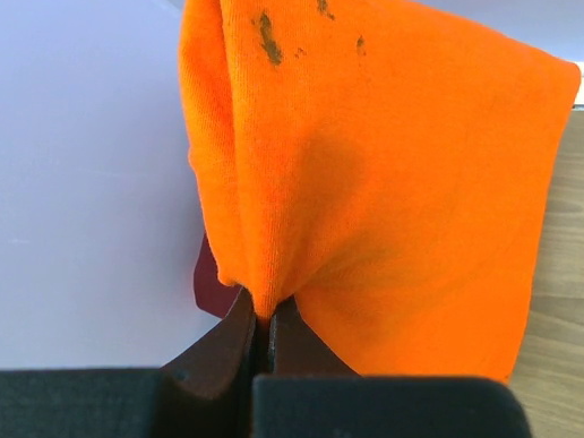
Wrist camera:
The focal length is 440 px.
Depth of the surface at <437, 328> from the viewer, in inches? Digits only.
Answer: 7.9
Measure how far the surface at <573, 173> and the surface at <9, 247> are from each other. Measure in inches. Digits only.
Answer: 15.7
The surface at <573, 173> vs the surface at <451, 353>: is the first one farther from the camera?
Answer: yes
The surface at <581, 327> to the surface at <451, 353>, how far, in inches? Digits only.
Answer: 5.9
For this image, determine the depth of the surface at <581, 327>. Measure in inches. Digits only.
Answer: 11.9
